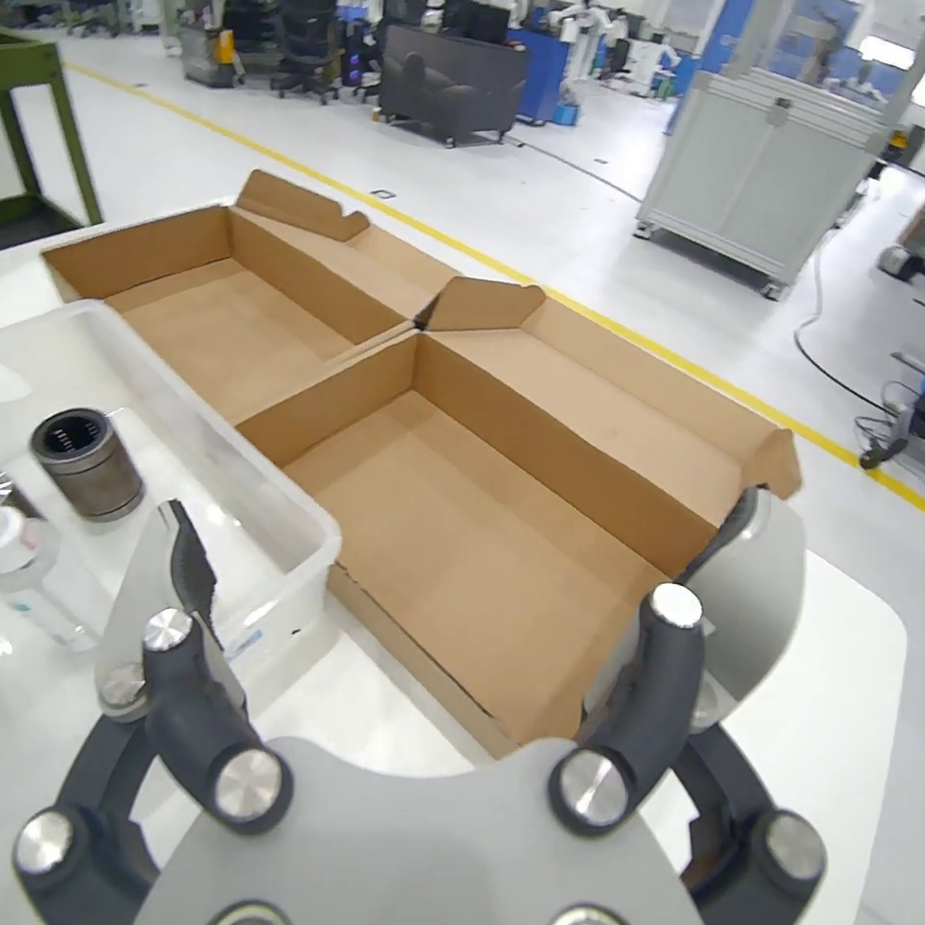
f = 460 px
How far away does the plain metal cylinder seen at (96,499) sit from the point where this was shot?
Around 31.9 centimetres.

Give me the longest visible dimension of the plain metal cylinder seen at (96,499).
Around 8.4 centimetres.

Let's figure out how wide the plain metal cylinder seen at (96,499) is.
Around 4.9 centimetres.

